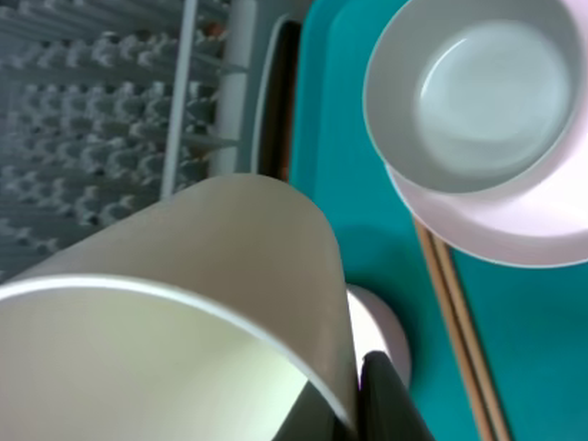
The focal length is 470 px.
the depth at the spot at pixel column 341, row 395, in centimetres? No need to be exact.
approx. 7 centimetres
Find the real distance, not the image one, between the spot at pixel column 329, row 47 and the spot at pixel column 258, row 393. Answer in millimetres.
approx. 283 millimetres
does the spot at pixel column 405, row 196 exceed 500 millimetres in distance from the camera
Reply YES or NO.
NO
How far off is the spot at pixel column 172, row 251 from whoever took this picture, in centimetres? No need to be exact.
approx. 8 centimetres
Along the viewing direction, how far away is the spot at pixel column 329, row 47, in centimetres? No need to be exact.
approx. 35 centimetres
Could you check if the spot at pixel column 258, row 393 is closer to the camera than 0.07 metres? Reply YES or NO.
NO
